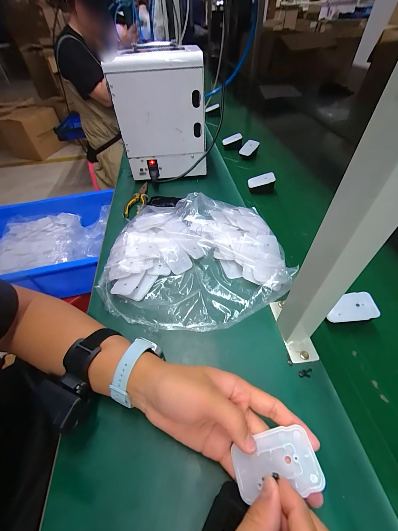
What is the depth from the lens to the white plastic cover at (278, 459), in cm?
19.3
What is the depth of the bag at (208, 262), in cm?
42.2
